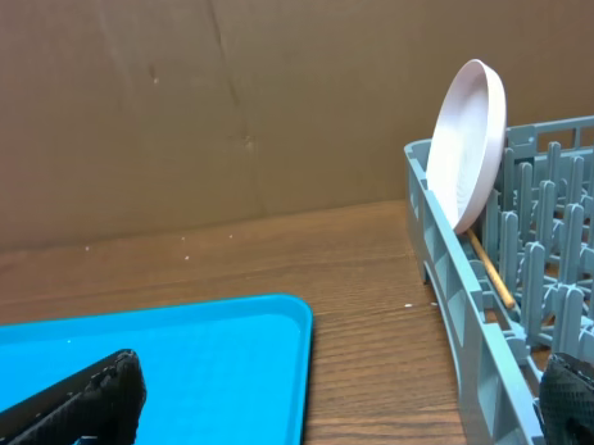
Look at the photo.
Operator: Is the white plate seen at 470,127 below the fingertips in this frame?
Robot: Nope.
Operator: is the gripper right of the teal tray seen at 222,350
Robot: yep
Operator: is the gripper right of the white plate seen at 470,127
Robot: nope
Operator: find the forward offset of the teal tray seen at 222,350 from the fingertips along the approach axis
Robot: Roughly 22.3 cm.
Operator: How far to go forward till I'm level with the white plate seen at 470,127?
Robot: Approx. 38.6 cm.
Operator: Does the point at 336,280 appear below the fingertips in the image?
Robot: Nope.
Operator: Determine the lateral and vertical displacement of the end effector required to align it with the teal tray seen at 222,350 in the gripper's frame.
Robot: Left 10.9 cm, down 19.4 cm.
